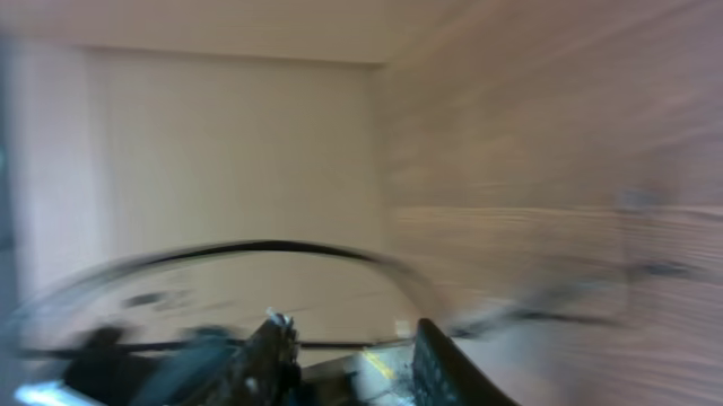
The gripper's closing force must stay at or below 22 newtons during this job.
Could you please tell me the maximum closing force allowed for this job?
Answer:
The maximum closing force allowed is 22 newtons.
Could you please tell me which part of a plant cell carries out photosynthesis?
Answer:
The chloroplast
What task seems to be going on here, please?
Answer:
The gripper may be handling or moving near a black cord, but the blur makes the exact task unclear.
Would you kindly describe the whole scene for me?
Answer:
This is a blurry view with two dark gripper fingers at the bottom edge and a black, cord-like loop curving across the middle. Behind them is a plain cream surface, with a brownish, streaked surface on the right. Some dark and pale items near the bottom are too blurred to identify.
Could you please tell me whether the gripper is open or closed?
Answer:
The gripper looks open, as its two dark fingers are spread apart.
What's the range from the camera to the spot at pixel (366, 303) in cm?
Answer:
Around 101.7 cm
